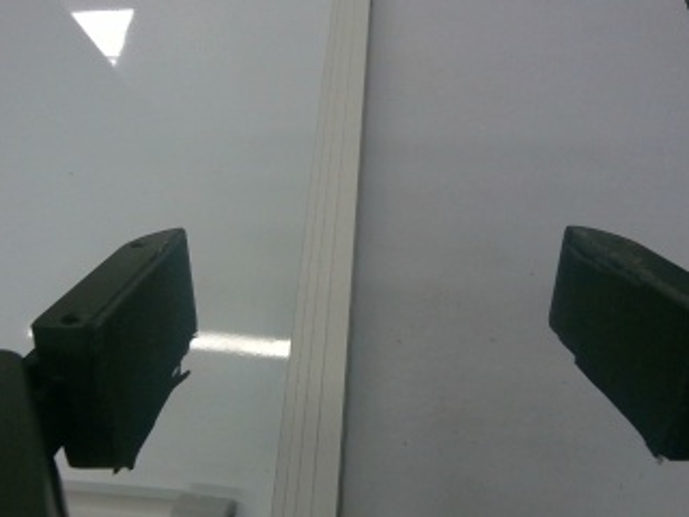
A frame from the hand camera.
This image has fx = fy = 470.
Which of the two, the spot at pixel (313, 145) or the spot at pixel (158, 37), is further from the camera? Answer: The spot at pixel (158, 37)
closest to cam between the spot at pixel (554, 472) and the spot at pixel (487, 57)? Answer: The spot at pixel (554, 472)
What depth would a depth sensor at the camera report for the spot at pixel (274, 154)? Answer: Approx. 18 cm
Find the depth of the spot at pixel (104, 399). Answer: Approx. 7 cm
